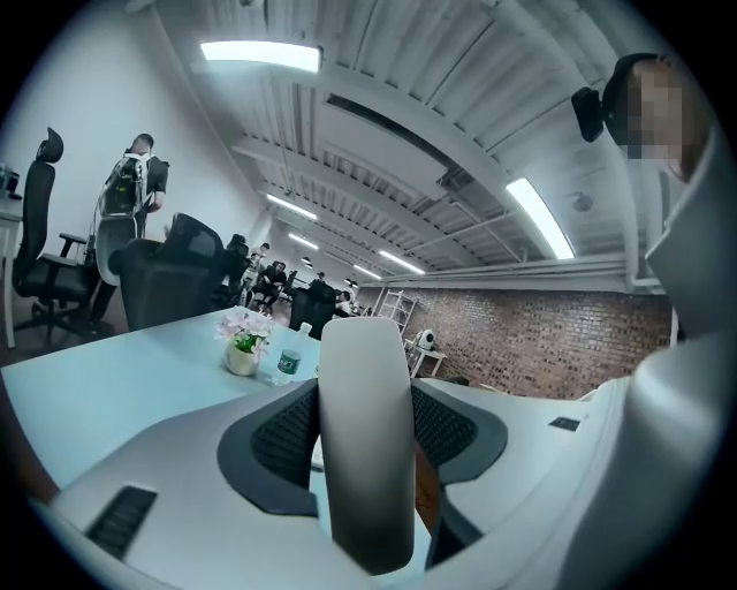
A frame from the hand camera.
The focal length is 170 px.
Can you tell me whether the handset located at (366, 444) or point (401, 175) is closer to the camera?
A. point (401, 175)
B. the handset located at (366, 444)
B.
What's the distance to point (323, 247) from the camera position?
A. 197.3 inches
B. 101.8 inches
A.
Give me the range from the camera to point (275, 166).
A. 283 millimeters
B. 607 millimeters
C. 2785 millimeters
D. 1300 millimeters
C.
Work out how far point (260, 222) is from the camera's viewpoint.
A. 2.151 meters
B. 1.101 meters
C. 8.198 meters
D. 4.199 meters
D.
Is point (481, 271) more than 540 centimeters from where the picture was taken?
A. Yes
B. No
B.
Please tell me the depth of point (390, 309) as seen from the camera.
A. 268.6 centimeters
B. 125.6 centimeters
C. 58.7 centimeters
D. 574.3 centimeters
D.
